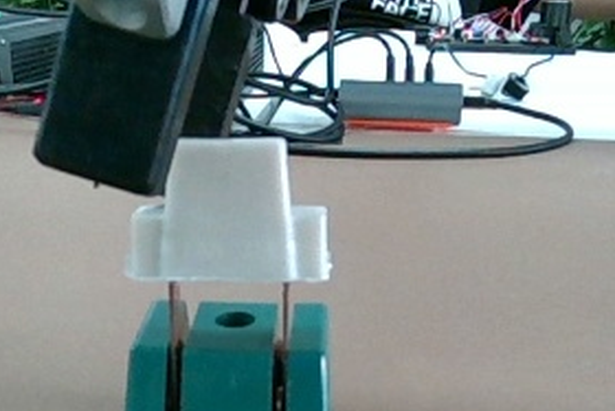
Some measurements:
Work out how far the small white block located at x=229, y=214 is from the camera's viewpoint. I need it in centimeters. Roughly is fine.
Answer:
Roughly 17 cm from the viewpoint.
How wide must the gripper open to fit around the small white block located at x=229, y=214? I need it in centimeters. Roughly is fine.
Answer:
roughly 4 cm
